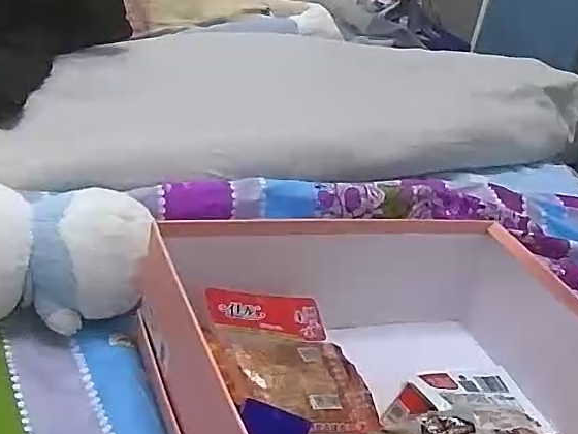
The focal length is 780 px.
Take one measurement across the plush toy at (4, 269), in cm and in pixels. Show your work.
Actual size ≈ 11.0 cm
Edges: (2, 318), (10, 189)
Size in pixels = sqrt((10 - 2)^2 + (318 - 189)^2) = 129 px
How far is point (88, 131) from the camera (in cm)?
87.2
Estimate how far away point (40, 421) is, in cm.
56.3
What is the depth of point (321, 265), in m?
0.69
